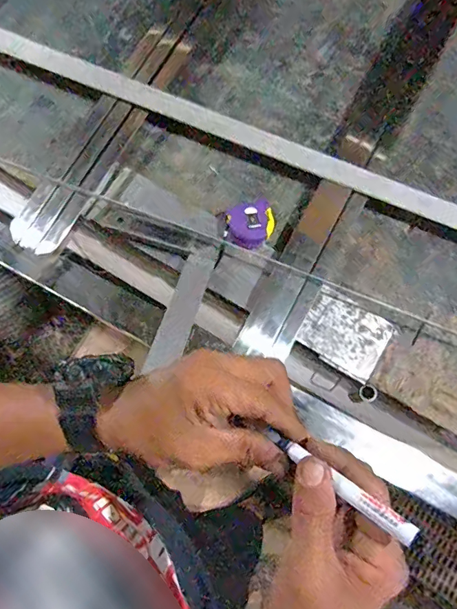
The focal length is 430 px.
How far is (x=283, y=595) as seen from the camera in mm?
247

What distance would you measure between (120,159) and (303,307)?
1.260 feet

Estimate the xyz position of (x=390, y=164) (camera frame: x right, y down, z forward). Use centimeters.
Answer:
(27.5, -23.7, 74.0)

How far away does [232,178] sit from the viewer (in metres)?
0.723

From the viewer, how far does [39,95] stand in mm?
758

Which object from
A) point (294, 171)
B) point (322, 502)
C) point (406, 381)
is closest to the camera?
point (322, 502)

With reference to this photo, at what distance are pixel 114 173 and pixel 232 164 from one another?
197mm

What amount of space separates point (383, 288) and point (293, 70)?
0.428 meters

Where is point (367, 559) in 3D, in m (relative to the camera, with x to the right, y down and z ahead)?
(0.081, 0.149, 0.247)

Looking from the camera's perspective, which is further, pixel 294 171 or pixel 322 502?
pixel 294 171

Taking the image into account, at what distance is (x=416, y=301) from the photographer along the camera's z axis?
682 millimetres

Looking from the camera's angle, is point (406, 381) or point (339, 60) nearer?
point (406, 381)

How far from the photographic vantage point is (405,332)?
66.7 cm

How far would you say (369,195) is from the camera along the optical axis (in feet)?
2.280

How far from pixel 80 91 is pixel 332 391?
0.671 meters

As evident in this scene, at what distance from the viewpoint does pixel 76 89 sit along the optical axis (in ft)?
2.503

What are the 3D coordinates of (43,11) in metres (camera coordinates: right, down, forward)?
(-0.336, -0.531, 0.793)

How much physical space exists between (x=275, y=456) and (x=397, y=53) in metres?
0.822

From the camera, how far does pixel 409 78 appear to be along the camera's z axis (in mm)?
788

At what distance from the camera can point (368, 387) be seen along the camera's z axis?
651mm

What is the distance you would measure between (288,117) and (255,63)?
0.119 m

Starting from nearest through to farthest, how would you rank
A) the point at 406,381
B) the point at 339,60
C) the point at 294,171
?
the point at 406,381 → the point at 294,171 → the point at 339,60
